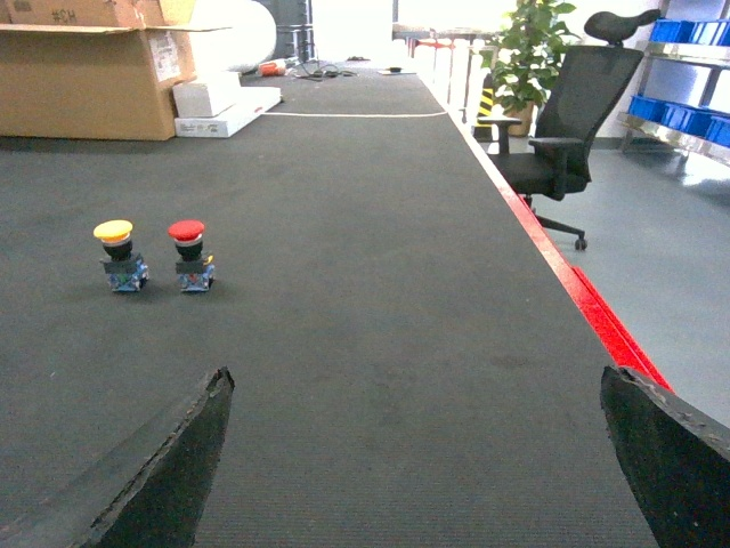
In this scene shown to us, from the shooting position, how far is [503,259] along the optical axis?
24.78 inches

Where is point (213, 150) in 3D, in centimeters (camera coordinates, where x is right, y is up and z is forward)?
(-37.0, 31.4, 107.1)

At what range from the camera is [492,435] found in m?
0.364

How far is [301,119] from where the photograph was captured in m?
1.374

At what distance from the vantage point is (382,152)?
3.517ft

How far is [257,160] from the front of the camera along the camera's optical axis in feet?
3.305

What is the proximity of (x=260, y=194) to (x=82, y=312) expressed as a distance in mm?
399

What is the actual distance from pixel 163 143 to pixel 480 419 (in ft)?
3.440

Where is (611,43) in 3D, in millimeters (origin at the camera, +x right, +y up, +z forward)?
(1078, 1085, 2054)

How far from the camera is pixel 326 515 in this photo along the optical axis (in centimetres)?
30.7

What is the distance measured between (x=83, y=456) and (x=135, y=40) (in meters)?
0.996

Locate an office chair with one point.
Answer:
(569, 125)

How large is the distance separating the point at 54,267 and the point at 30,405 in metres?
0.262

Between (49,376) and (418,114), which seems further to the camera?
(418,114)

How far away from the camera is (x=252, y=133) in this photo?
3.956 feet

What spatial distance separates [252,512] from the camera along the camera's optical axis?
0.308 m

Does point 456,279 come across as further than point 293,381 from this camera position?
Yes

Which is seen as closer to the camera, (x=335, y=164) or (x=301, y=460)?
(x=301, y=460)
